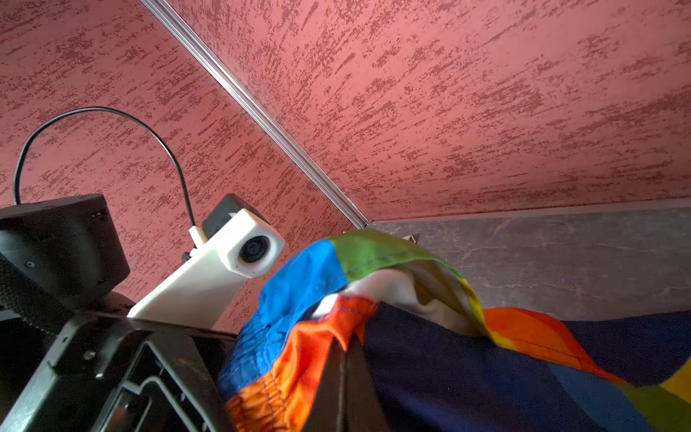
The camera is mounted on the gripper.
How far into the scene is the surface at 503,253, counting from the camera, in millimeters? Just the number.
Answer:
409
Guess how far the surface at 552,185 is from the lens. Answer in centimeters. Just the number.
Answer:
39.0
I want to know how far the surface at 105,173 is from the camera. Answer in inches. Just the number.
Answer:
21.3
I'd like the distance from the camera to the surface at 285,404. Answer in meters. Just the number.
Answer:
0.093
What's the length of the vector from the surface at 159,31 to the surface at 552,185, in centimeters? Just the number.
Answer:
91.7
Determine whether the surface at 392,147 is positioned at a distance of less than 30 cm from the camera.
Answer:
no
